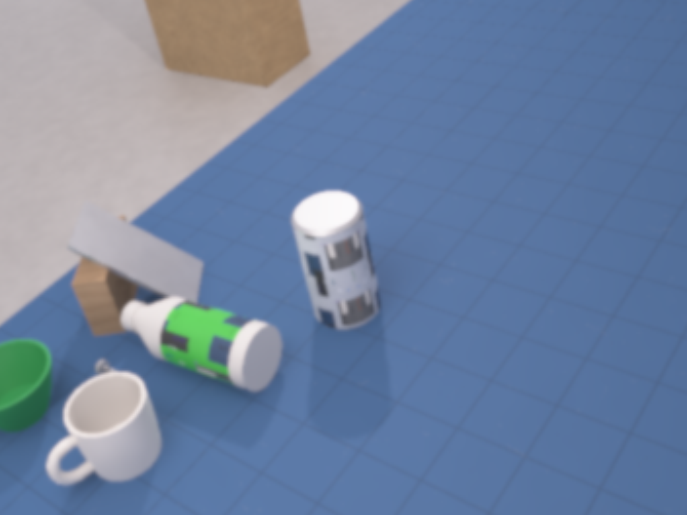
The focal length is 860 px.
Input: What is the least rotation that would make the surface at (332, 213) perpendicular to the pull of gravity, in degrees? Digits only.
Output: 0
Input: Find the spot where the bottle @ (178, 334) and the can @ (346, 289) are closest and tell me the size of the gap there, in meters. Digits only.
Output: 0.051
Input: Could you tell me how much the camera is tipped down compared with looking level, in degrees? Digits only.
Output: 38
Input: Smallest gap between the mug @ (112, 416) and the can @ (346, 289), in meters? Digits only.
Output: 0.182
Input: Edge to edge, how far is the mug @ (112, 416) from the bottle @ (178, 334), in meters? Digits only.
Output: 0.054
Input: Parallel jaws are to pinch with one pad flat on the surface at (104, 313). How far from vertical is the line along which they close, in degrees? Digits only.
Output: 90
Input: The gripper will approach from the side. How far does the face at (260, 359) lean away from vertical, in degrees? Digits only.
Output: 0
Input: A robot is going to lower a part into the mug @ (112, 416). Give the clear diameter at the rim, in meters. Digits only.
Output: 0.065
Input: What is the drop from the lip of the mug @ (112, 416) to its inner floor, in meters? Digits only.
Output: 0.056
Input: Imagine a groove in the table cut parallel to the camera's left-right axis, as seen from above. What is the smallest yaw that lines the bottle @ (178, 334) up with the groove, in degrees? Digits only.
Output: 29
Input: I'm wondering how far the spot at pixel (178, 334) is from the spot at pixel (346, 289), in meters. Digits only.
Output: 0.161
